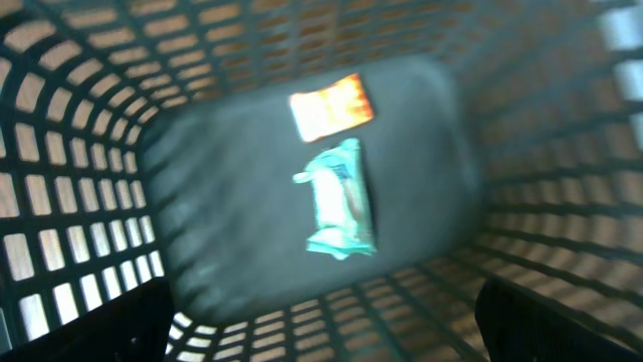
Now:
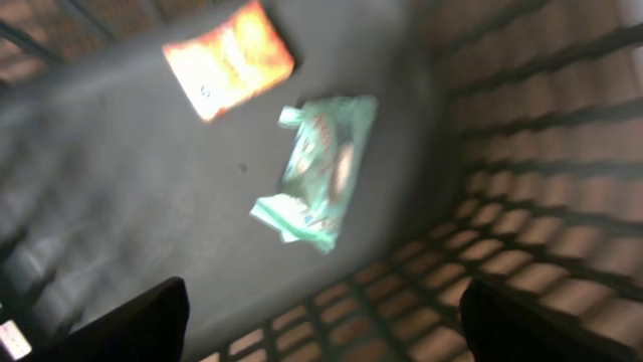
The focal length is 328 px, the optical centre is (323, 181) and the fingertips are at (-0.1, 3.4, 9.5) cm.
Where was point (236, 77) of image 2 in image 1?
[334, 118]
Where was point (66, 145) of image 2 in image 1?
[215, 144]
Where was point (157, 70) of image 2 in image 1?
[280, 107]
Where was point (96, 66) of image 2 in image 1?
[244, 100]
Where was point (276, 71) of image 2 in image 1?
[359, 119]
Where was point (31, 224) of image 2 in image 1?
[179, 192]
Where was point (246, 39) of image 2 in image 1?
[344, 96]
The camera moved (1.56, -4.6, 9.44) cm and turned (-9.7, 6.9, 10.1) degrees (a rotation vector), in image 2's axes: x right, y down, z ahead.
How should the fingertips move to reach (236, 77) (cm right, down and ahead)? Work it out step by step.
Same point in image 1: (334, 118)
Lens distortion: small
With the camera's turn undone = (334, 118) rotated by (9.7, -6.9, -10.1) degrees = (277, 60)
Disparity in x = 277 - 236 = 41 px
Pixels from centre = 277 - 323 = -46 px
Depth = (focal length * move right - pixels from centre * move ahead) / disparity = (328 * 1.56 - (-46) * 9.44) / 41 = (511.68 - (-434.24)) / 41 = 945.92 / 41 = 23.1 cm
Right of the camera = (x - centre x) * depth / focal length = (236 - 323) * 23.1 / 328 = -6.1 cm
Down from the camera = (y - centre y) * depth / focal length = (77 - 181) * 23.1 / 328 = -7.3 cm
Offset = (right, down, depth) - fingertips = (-6.1, -7.3, 23.1) - (-0.1, 3.4, 9.5) = (-6.0, -10.7, 13.6) cm
If I closed now, would that point be between the fingertips? no
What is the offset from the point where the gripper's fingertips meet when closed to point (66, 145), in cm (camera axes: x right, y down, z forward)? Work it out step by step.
Same point in image 1: (215, 144)
Lens distortion: small
With the camera's turn undone = (215, 144) rotated by (9.7, -6.9, -10.1) degrees = (155, 108)
Disparity in x = 155 - 66 = 89 px
Pixels from centre = 155 - 323 = -168 px
Depth = (focal length * move right - pixels from centre * move ahead) / disparity = (328 * 1.56 - (-168) * 9.44) / 89 = (511.68 - (-1585.92)) / 89 = 2097.6 / 89 = 23.6 cm
Right of the camera ~ -18.8 cm
Down from the camera ~ -2.7 cm
Offset = (right, down, depth) - fingertips = (-18.8, -2.7, 23.6) - (-0.1, 3.4, 9.5) = (-18.7, -6.1, 14.1) cm
If I closed now, would that point be between the fingertips? no
